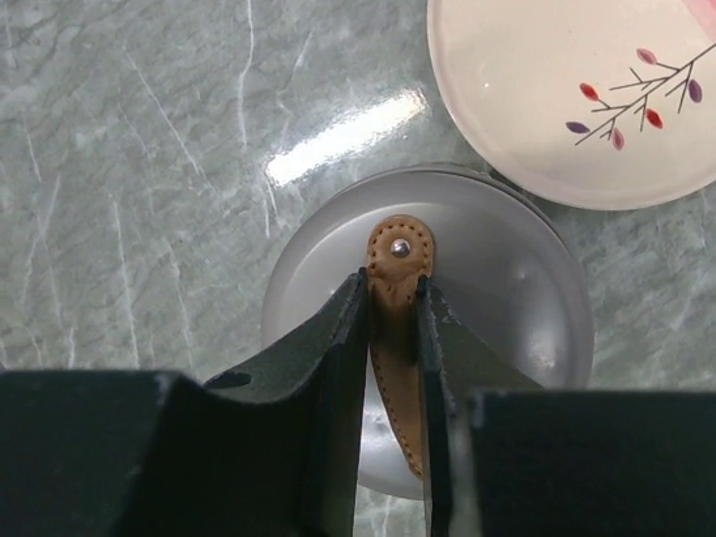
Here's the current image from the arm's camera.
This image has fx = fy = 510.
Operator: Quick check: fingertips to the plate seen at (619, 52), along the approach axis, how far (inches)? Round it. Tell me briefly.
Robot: 7 inches in the pointing direction.
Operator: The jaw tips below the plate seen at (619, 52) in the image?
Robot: Yes.
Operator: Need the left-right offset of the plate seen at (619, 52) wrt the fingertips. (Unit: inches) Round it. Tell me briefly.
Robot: Should be 5 inches to the right.
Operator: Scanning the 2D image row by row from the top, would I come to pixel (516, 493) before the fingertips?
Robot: No.
